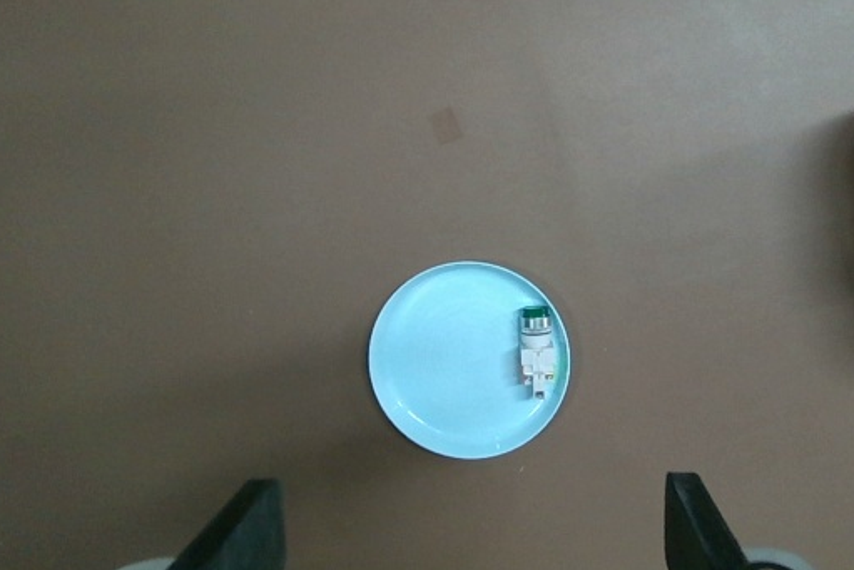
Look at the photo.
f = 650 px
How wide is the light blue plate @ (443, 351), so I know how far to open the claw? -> about 18.3cm
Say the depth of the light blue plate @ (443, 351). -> about 60.3cm
